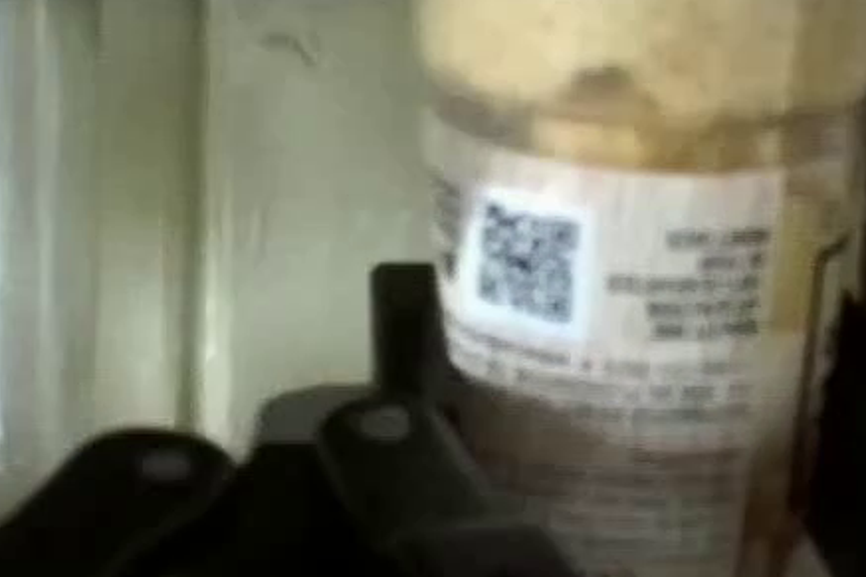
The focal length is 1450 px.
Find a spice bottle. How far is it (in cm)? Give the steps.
Position in the image: (652, 274)
Endpoints: (438, 283), (840, 288)
Apparent size = √((840 − 438)² + (288 − 283)²) = 402 px
Real size ≈ 3.6 cm
Distance from the camera = focal length × real size ÷ apparent size = 1450 × 3.6 ÷ 402 = 13.0 cm
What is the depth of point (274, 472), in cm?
12.6
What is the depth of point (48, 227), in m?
0.138
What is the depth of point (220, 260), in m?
0.195
